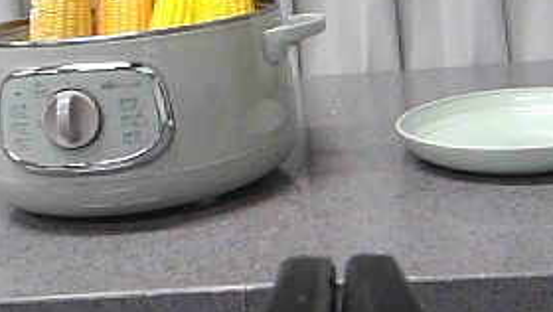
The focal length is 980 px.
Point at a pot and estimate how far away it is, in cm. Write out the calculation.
Position in the image: (97, 125)
Edge pixels: (133, 34), (149, 209)
Span in the image = sqrt((149 - 133)^2 + (209 - 34)^2) = 176 px
Real span ≈ 12.1 cm
Depth = focal length * real span / span in the image = 980 * 12.1 / 176 = 67.4 cm
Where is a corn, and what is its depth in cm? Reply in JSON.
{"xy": [125, 10], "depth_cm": 81.6}
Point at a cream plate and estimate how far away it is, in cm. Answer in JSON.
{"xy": [506, 129], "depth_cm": 82.0}
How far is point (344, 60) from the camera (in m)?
1.192
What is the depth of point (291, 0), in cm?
117.1
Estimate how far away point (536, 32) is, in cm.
116.4
